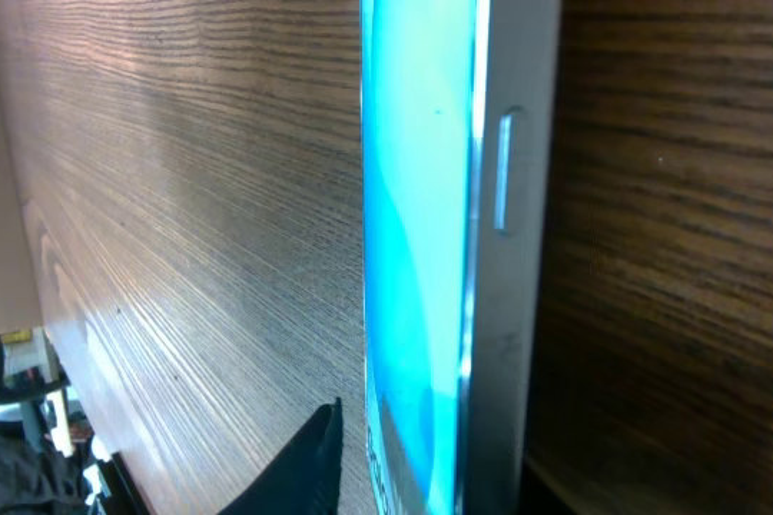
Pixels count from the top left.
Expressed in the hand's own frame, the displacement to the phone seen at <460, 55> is 0.8 cm to the right, 7.0 cm up and 0.3 cm back.
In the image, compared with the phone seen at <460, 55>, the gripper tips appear lower.
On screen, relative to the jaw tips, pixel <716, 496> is lower.
